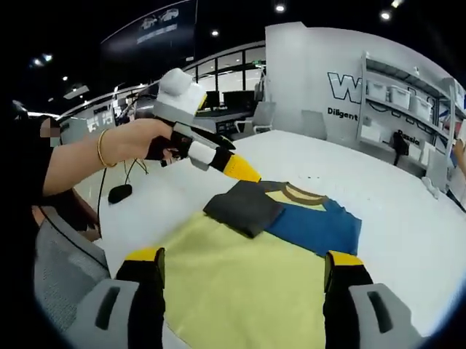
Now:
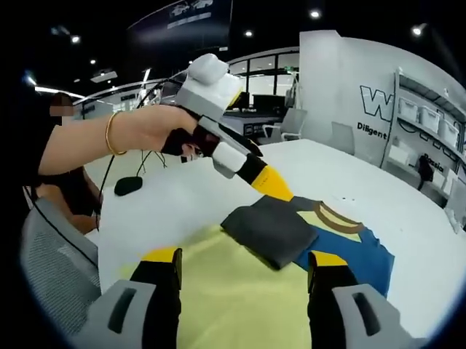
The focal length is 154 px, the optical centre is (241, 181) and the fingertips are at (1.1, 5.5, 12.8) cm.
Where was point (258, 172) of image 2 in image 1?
[227, 161]
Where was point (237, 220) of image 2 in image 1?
[215, 205]
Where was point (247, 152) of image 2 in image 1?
[216, 146]
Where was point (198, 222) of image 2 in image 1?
[184, 212]
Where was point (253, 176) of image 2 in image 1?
[223, 165]
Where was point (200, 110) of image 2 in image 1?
[173, 117]
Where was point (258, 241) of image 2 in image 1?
[233, 219]
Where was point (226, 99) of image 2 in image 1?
[194, 105]
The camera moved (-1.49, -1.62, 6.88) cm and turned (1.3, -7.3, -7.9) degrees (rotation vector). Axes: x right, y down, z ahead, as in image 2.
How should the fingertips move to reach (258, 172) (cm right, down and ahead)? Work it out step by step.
Match in image 1: (227, 161)
Lens distortion: small
Corrected for the turn = (227, 161) rotated by (-1.3, 7.3, 7.9) degrees = (249, 164)
Shift in x = 249 - 258 = -9 px, too small to triangulate
Estimated depth ≈ 16.6 cm
Right of the camera = (x - centre x) · depth / focal length = (258 - 241) · 16.6 / 154 = 1.8 cm
Down from the camera = (y - centre y) · depth / focal length = (172 - 181) · 16.6 / 154 = -1.0 cm
Offset = (right, down, depth) - fingertips = (1.8, -1.0, 16.6) - (1.1, 5.5, 12.8) = (0.7, -6.5, 3.8) cm
Between the fingers? no
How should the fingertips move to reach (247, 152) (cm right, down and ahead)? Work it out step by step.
Match in image 1: (216, 146)
Lens distortion: small
Corrected for the turn = (216, 146) rotated by (-1.3, 7.3, 7.9) degrees = (241, 148)
Shift in x = 241 - 247 = -6 px, too small to triangulate
Estimated depth ≈ 17.0 cm
Right of the camera = (x - centre x) · depth / focal length = (247 - 241) · 17.0 / 154 = 0.7 cm
Down from the camera = (y - centre y) · depth / focal length = (152 - 181) · 17.0 / 154 = -3.2 cm
Offset = (right, down, depth) - fingertips = (0.7, -3.2, 17.0) - (1.1, 5.5, 12.8) = (-0.4, -8.7, 4.2) cm
Between the fingers? no
